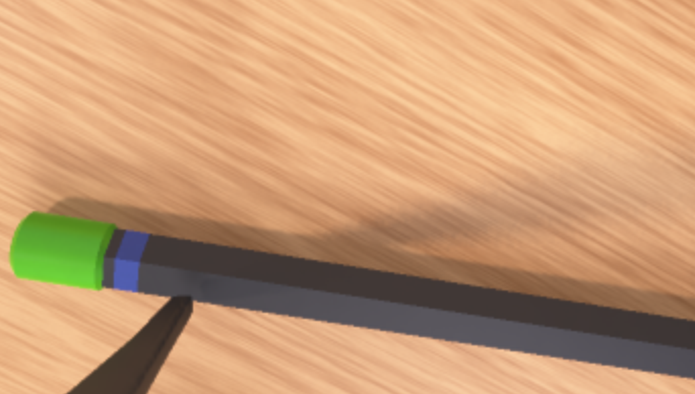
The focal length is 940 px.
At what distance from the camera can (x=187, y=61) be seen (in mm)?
150

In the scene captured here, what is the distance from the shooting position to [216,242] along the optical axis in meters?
0.163

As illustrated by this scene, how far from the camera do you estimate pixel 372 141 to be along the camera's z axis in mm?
152

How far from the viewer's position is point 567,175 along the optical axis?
15.1 cm

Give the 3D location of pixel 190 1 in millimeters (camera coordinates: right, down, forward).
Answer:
(-24, -30, 146)

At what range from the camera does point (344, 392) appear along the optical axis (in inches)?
6.80

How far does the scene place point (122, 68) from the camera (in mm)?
152

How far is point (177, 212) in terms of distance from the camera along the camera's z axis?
0.161 m

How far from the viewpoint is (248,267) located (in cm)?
15.5
